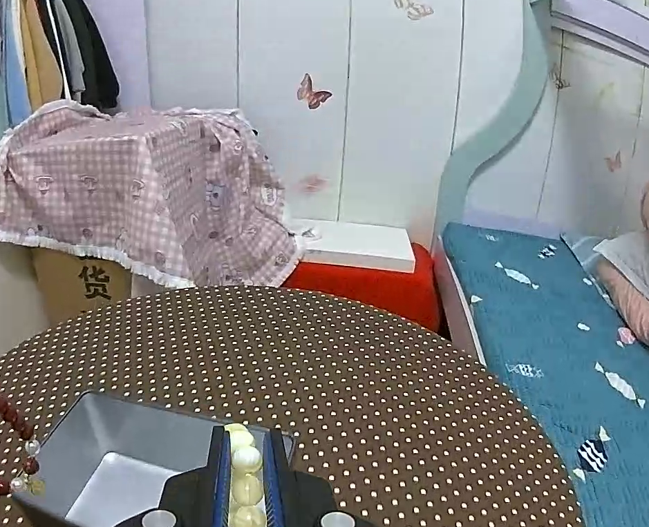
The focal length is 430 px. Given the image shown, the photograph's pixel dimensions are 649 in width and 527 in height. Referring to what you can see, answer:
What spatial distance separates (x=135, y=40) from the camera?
133.5cm

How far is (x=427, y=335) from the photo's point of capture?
44.5 cm

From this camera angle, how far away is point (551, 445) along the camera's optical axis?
30.9 cm

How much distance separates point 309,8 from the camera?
4.382 feet

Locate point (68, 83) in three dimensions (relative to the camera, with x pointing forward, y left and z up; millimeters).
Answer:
(1132, 791, 633)

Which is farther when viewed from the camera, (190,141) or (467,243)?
(467,243)

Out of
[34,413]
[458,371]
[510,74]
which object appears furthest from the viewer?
[510,74]

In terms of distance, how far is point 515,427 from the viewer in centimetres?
32.8

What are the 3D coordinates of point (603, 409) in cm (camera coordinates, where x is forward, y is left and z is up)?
(75.2, -62.8, -27.6)

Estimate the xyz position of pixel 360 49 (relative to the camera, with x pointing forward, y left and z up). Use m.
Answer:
(1.390, -0.156, 0.766)

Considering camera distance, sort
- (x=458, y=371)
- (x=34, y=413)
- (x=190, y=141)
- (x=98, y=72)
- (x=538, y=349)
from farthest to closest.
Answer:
(x=98, y=72) > (x=190, y=141) > (x=538, y=349) > (x=458, y=371) > (x=34, y=413)

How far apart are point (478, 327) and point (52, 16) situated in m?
1.573

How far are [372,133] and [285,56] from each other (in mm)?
416

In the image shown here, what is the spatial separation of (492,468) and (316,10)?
1.497m

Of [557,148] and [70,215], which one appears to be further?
[557,148]

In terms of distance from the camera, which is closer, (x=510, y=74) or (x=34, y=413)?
(x=34, y=413)

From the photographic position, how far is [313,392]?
354mm

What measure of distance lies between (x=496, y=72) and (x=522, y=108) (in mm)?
155

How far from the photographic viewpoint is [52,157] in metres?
0.883

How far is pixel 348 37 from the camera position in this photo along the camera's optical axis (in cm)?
137.5

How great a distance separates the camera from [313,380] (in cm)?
36.9

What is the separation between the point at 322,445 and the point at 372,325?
0.581ft

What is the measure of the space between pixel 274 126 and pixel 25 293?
1.037 m
